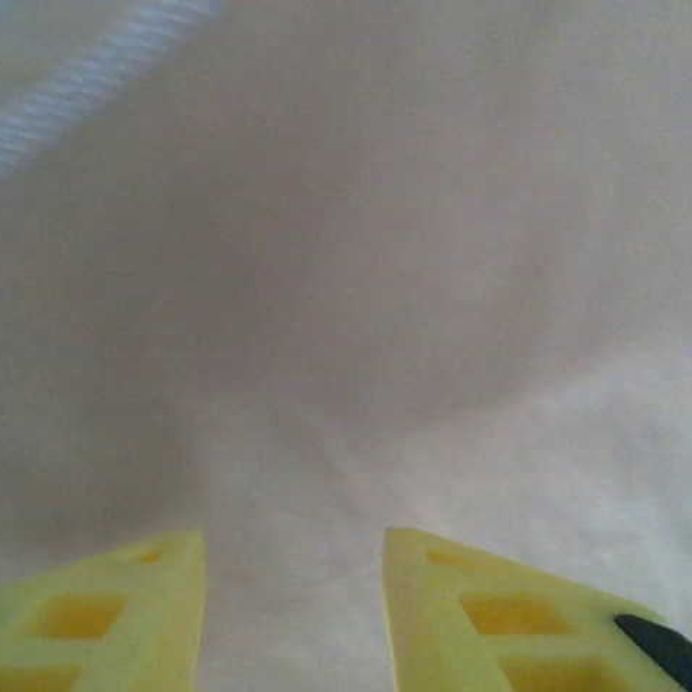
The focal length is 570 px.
Which way must you shift to be aligned with the tan cloth located at column 388, row 263: left or right?

right

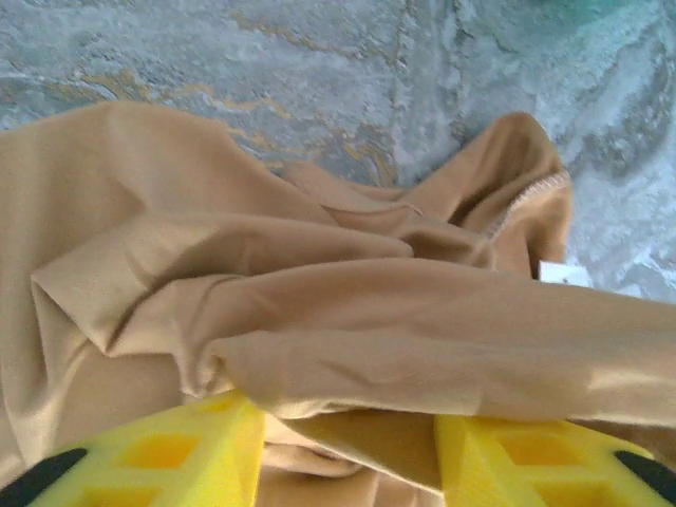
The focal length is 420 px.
Which way must you shift to be aligned with the tan cloth located at column 174, row 274: left or right?

left

